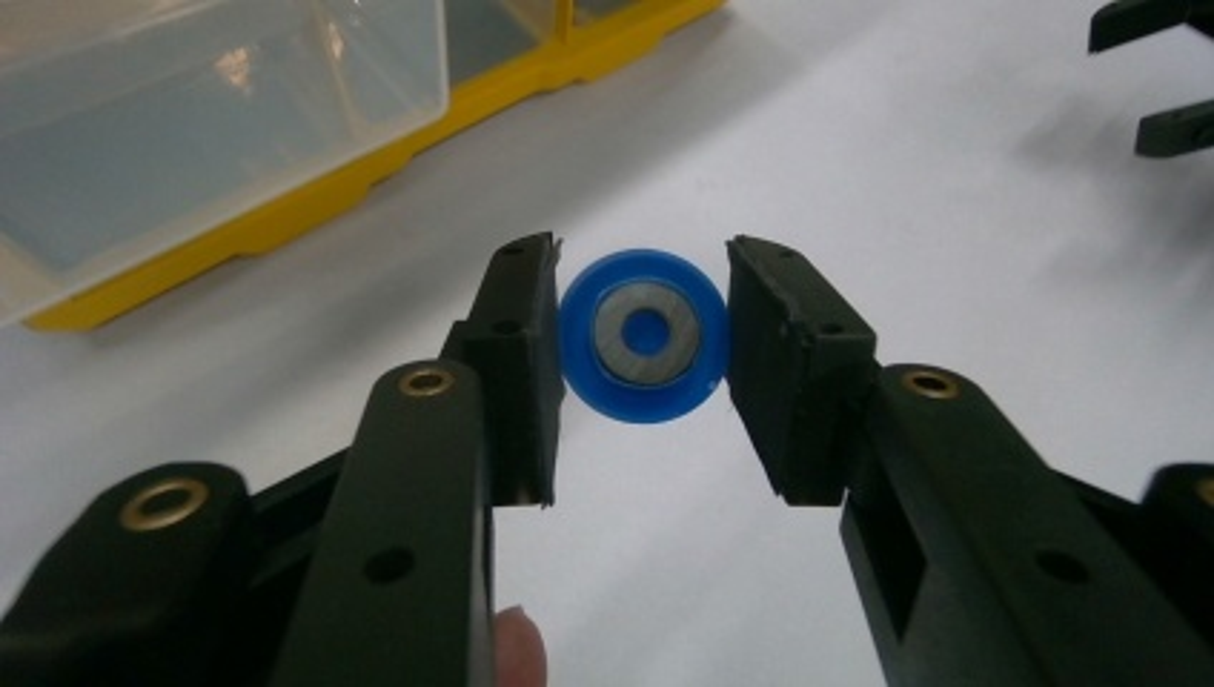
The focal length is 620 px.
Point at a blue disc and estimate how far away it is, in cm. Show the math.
Pixel: (631, 402)
Edges: (645, 250), (645, 422)
Apparent size = 422 − 250 = 172 px
True size ≈ 2.7 cm
Depth = focal length × true size / apparent size = 620 × 2.7 / 172 = 9.7 cm
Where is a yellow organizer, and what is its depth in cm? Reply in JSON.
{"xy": [605, 32], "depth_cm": 32.9}
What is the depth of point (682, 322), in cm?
9.9
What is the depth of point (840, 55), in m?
0.385
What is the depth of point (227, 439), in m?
0.231
